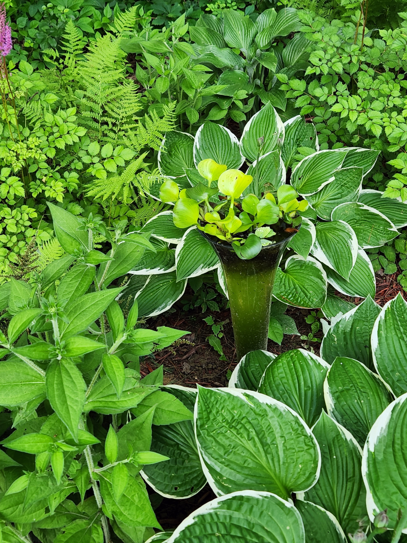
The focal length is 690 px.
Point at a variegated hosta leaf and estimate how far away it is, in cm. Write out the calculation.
Position in the image: (253, 443)
Edge pixels: (195, 410), (316, 479)
Apparent size = sqrt((316 - 195)^2 + (479 - 410)^2) = 139 px
True size: about 25.3 cm
Distance from the camera = focal length * true size / apparent size = 690 * 25.3 / 139 = 125.6 cm
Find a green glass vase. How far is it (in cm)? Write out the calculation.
Position in the image: (251, 290)
Edge pixels: (246, 353), (263, 247)
Apparent size = sqrt((263 - 246)^2 + (353 - 247)^2) = 107 px
True size: about 22.6 cm
Distance from the camera = focal length * true size / apparent size = 690 * 22.6 / 107 = 145.7 cm
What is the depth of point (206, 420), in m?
1.260
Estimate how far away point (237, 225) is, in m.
1.238
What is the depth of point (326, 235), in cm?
178.7
